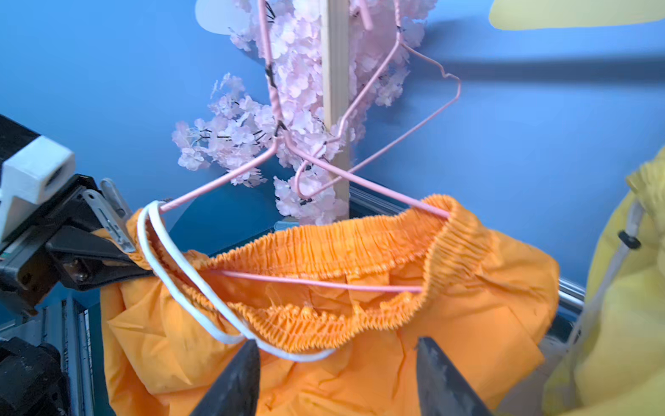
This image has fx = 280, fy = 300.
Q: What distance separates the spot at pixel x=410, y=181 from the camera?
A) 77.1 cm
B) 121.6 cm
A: A) 77.1 cm
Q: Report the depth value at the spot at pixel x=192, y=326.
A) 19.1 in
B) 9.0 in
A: B) 9.0 in
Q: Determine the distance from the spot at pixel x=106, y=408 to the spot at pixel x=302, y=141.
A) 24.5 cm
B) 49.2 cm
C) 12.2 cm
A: B) 49.2 cm
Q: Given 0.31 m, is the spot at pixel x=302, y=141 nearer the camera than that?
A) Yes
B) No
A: B) No
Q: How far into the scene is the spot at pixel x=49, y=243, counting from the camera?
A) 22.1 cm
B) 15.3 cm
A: A) 22.1 cm
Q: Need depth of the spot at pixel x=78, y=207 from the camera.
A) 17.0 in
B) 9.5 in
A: B) 9.5 in
